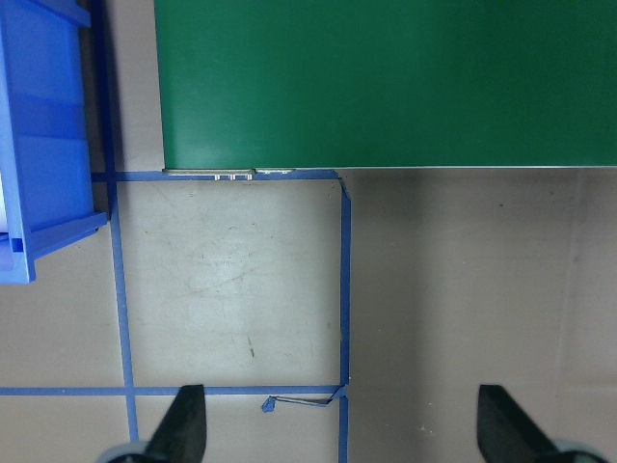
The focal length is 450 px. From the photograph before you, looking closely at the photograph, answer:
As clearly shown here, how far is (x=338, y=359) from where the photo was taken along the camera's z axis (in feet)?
1.624

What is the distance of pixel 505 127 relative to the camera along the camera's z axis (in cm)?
38.0

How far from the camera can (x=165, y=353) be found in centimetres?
49.3

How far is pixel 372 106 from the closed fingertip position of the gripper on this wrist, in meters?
0.274

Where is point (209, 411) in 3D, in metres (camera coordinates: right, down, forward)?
(-0.115, 0.202, 0.506)

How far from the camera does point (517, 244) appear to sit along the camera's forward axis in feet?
1.547

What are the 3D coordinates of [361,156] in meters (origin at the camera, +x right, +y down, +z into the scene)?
(0.043, -0.066, 0.383)

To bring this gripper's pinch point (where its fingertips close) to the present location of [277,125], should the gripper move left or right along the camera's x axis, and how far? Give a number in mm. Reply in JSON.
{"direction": "left", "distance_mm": 41}

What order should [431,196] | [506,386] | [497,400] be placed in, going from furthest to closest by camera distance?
1. [506,386]
2. [431,196]
3. [497,400]

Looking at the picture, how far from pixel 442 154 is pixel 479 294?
18.0cm

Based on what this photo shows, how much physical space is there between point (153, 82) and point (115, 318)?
0.252 metres

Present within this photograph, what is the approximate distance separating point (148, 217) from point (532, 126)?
373 mm

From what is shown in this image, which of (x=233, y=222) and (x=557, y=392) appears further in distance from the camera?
(x=557, y=392)

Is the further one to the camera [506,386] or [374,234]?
[506,386]

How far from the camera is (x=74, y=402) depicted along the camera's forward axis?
504 millimetres

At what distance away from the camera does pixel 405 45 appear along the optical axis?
1.206 feet

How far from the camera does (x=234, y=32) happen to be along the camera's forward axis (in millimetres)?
364

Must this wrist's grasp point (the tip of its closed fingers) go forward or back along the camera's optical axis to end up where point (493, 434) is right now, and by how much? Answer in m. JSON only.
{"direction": "back", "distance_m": 0.027}

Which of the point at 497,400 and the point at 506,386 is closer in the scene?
the point at 497,400

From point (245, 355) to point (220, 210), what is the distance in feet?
0.534

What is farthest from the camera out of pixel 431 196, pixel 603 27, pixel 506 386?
pixel 506 386

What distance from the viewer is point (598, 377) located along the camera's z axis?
0.502 m

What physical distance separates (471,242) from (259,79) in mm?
271

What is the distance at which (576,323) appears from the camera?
0.489 metres

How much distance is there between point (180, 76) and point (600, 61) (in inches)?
13.78

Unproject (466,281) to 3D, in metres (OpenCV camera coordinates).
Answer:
(0.166, 0.051, 0.479)

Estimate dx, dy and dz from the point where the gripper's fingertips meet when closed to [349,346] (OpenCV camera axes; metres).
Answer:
(0.030, 0.067, 0.332)
